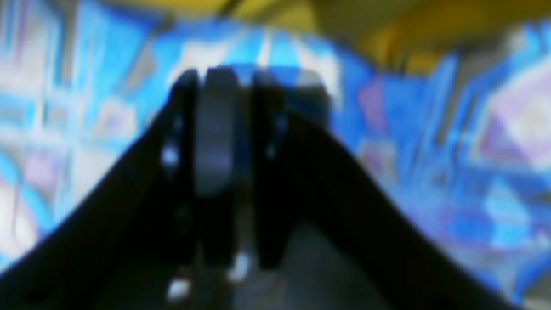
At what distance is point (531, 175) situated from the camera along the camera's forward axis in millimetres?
129

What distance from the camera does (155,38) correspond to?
0.117 m

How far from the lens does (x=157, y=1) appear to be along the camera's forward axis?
0.376 ft

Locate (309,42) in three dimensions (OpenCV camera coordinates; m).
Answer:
(0.008, -0.029, 0.118)

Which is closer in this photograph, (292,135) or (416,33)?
(292,135)

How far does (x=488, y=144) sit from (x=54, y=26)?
117 millimetres

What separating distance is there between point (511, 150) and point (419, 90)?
0.096 ft

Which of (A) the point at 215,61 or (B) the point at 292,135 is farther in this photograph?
(A) the point at 215,61

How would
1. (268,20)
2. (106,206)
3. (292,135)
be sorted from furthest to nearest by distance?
(268,20), (292,135), (106,206)

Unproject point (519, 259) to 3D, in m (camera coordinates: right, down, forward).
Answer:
(0.067, 0.028, 0.136)

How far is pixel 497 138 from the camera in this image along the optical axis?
12.6 centimetres

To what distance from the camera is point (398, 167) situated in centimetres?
12.8

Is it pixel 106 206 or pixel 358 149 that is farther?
pixel 358 149

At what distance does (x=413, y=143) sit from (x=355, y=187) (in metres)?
0.052

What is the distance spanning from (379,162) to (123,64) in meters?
0.073

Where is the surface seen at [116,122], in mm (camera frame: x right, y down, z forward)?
(-44, -9, 124)

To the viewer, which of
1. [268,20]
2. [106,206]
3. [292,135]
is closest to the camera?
[106,206]

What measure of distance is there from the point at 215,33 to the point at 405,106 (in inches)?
2.06

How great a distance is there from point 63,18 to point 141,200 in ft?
0.223

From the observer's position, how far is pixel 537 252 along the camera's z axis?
0.445 feet

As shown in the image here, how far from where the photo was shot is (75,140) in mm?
125

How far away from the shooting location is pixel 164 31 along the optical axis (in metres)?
0.117

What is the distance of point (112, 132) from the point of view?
0.409 ft
